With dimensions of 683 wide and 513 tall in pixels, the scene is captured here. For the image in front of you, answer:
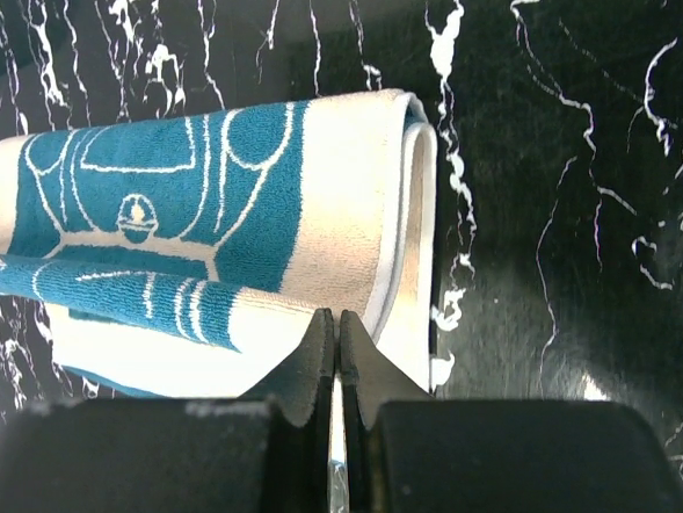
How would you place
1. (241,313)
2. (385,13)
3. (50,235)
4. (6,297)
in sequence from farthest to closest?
(6,297) → (50,235) → (385,13) → (241,313)

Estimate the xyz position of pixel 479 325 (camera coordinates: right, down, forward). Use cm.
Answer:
(6.7, 3.3, 21.9)

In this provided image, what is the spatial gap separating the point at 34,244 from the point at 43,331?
165 mm

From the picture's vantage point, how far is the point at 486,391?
22.3cm

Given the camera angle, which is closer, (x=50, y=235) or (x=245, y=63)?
(x=245, y=63)

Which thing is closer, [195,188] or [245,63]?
[195,188]

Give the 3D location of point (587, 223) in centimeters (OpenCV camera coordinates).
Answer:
(10.3, -1.4, 18.9)

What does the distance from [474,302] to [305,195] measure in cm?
9.5

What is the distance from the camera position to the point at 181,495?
3.0cm

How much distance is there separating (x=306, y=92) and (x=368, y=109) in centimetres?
7.7

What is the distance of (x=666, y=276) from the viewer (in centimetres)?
17.8

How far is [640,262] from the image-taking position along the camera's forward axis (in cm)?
18.1

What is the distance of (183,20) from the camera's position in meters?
0.280

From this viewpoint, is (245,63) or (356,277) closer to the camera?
(356,277)

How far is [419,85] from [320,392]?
174 mm

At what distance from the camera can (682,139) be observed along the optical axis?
0.552ft

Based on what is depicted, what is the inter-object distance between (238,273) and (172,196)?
63 mm

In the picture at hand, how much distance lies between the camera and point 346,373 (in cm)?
9.2

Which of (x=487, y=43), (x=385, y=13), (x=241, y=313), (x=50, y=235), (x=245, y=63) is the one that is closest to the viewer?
(x=241, y=313)

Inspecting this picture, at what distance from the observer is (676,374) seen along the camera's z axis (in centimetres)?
18.1

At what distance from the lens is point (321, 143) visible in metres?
0.194

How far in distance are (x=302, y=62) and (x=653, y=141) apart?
169 millimetres

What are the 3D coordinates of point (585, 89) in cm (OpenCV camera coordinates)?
(9.8, -6.7, 18.1)
